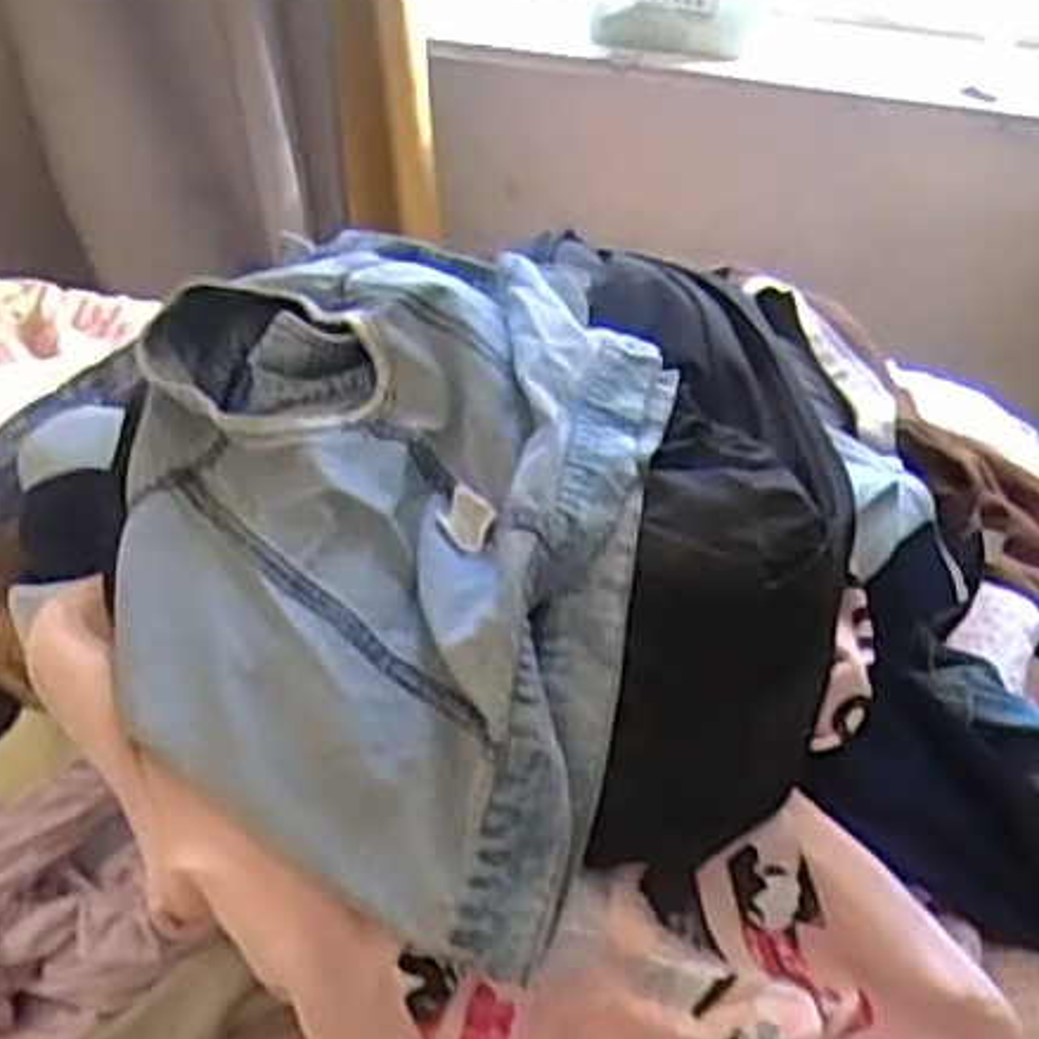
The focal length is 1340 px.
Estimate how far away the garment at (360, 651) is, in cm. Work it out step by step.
Edge pixels: (412, 241), (417, 950)
True span ≈ 34.3 cm
Apparent span = √((417 − 412)² + (950 − 241)²) = 709 px
Distance = focal length × true span / apparent span = 1340 × 34.3 / 709 = 64.8 cm
